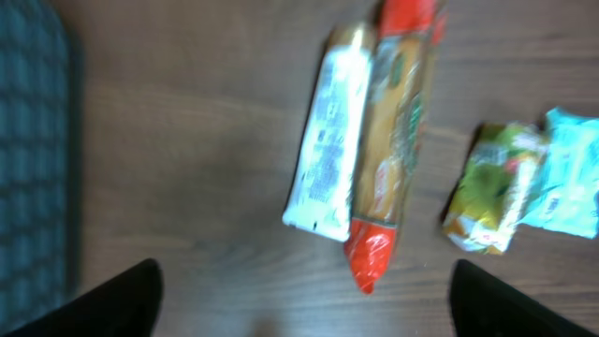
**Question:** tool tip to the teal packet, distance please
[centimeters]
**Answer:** Roughly 37.2 centimeters

